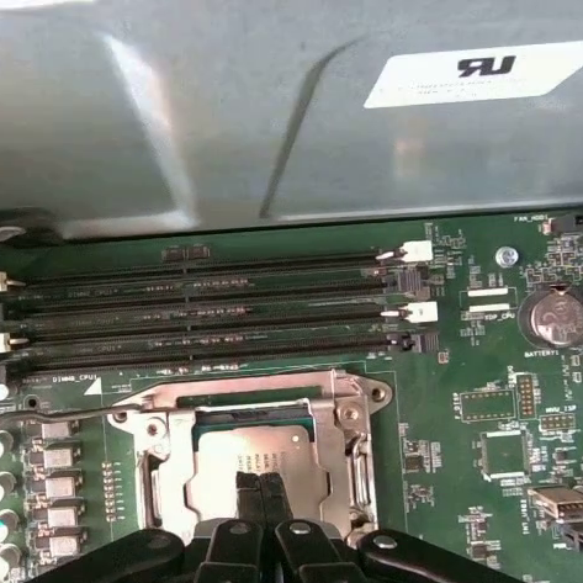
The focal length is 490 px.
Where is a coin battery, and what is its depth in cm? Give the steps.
Location: (551, 317)
Opposite edges: (558, 291), (558, 346)
Size in pixels = 346 - 291 = 55 px
Real size: about 2.0 cm
Depth = focal length * real size / size in pixels = 490 * 2.0 / 55 = 17.8 cm
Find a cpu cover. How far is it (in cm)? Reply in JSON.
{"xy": [355, 424], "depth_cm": 17.1}
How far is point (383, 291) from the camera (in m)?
0.174
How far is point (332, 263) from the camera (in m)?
0.176
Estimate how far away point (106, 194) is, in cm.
14.1
